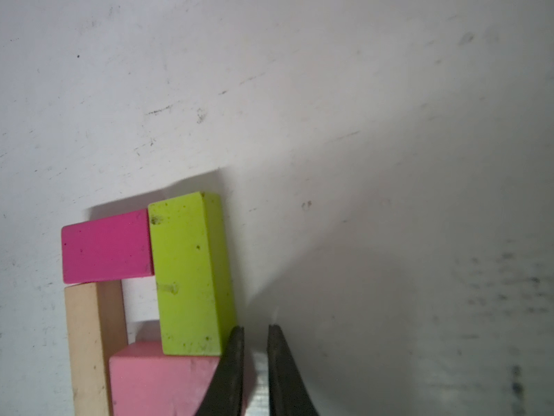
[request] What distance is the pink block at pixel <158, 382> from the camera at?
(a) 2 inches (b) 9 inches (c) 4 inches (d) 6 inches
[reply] c
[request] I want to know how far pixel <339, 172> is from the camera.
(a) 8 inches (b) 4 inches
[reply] b
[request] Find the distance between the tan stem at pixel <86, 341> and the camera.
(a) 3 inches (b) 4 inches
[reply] b
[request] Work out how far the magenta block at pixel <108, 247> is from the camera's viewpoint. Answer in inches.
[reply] 4 inches
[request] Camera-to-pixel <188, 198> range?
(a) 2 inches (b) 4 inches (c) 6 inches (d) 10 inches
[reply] b
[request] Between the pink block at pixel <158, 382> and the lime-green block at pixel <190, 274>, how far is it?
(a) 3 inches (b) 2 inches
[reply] b
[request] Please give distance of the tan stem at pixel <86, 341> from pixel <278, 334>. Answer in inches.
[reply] 4 inches
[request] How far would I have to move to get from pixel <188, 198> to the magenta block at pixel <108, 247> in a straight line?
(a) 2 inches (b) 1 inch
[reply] a
